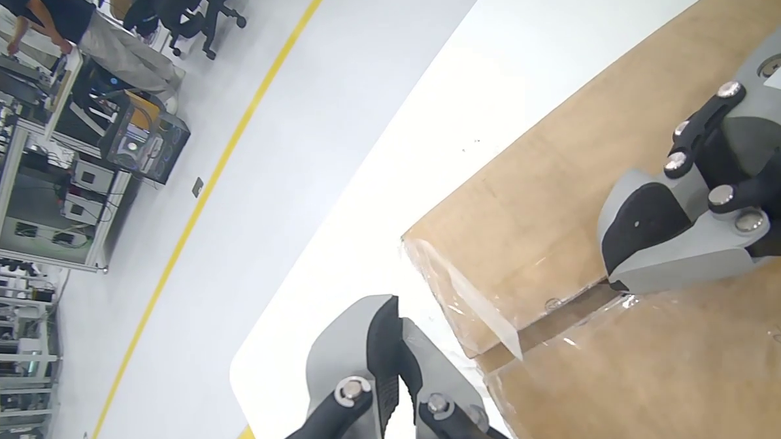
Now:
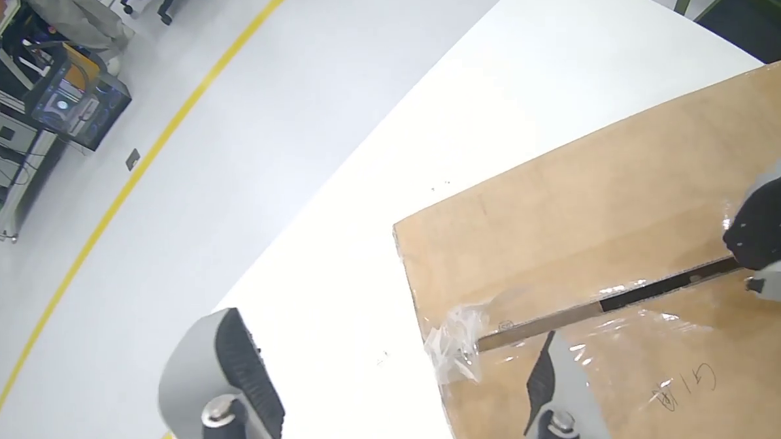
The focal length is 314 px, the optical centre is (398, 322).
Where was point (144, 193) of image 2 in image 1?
[210, 215]
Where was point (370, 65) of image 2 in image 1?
[399, 58]
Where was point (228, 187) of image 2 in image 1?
[280, 199]
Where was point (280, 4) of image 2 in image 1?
[310, 19]
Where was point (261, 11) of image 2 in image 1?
[293, 30]
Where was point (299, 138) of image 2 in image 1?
[339, 142]
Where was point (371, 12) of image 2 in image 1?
[395, 7]
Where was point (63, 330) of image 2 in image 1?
[153, 344]
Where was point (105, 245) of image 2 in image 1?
[182, 266]
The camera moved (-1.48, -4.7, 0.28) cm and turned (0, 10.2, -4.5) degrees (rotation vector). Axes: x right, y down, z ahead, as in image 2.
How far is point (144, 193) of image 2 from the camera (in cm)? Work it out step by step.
Match in image 1: (210, 215)
Lens distortion: too large to triangulate
Estimated depth ~ 166.9 cm
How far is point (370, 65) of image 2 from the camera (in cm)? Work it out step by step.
Match in image 1: (399, 58)
Lens distortion: too large to triangulate
Estimated depth ~ 124.8 cm
